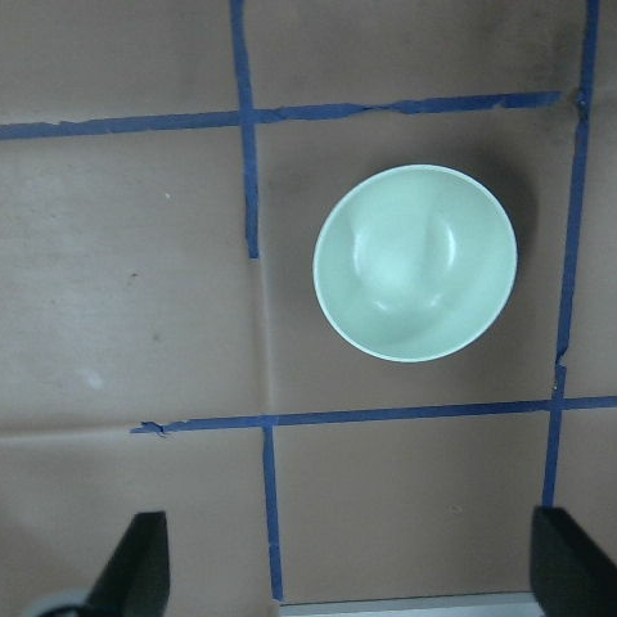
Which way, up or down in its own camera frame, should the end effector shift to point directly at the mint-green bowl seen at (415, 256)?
Up
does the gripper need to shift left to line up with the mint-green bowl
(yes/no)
No
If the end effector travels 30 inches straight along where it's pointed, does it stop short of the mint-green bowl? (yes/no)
No
